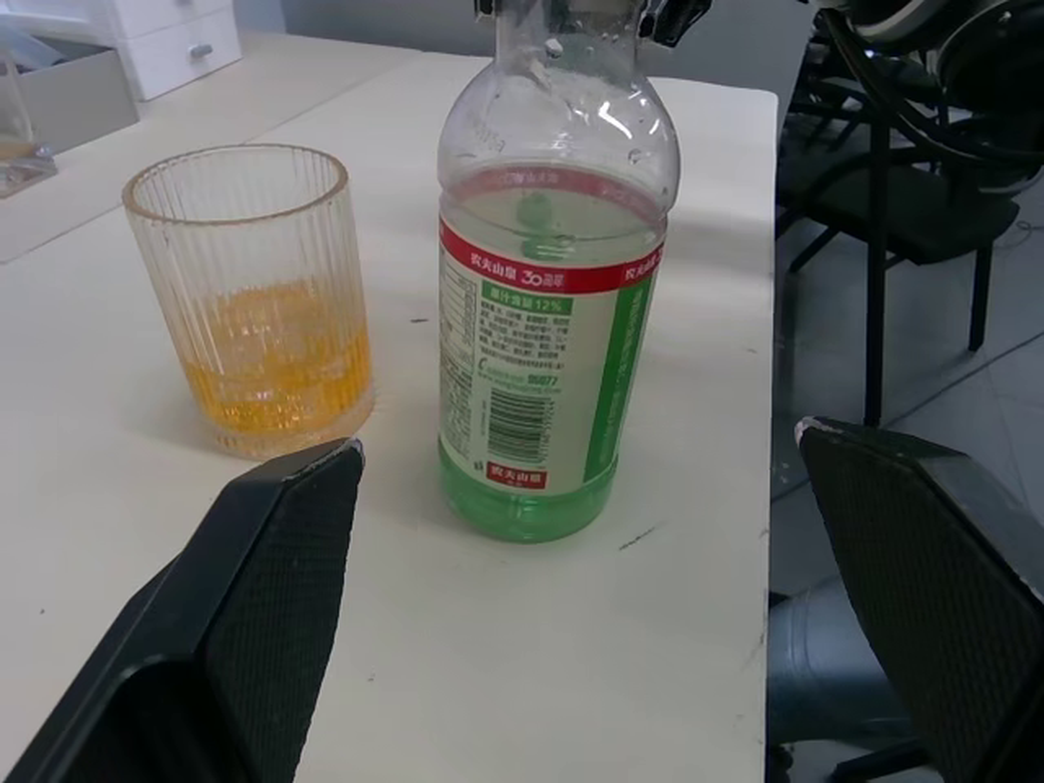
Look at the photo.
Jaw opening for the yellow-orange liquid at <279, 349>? about 6.4 cm
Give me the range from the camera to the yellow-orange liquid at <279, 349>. about 21.9 cm
